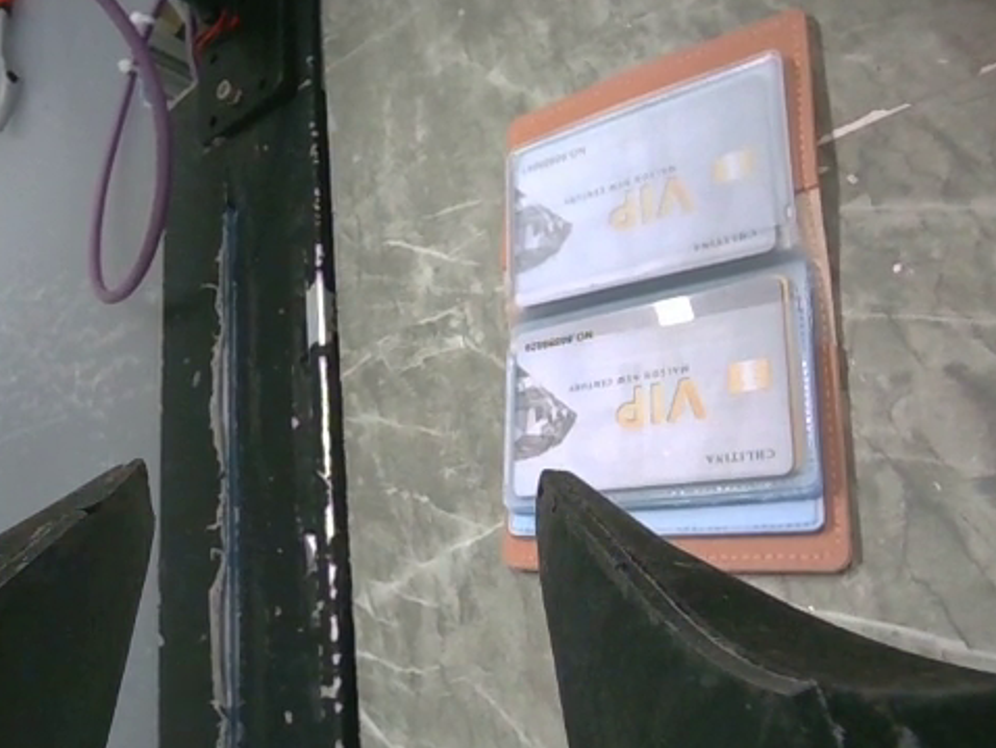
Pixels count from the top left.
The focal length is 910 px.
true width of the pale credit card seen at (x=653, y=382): 54 millimeters
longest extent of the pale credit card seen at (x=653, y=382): 86 millimeters
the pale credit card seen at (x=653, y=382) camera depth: 259 millimeters
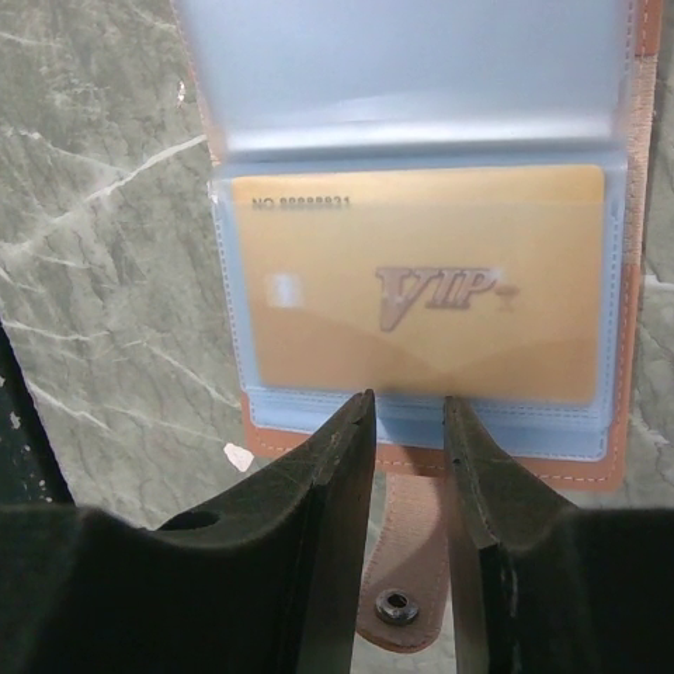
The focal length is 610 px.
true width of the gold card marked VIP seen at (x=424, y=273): 53 millimeters
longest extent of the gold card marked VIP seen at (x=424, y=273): 85 millimeters
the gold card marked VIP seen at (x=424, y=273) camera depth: 141 millimeters
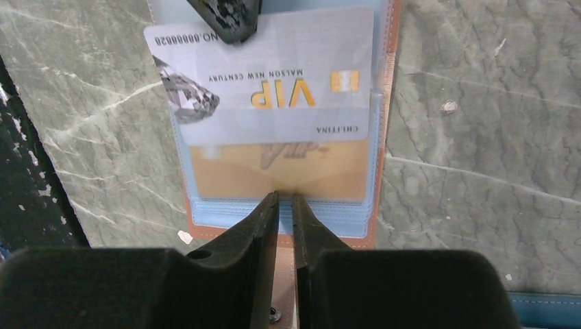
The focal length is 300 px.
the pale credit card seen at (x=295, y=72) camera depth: 125 millimeters
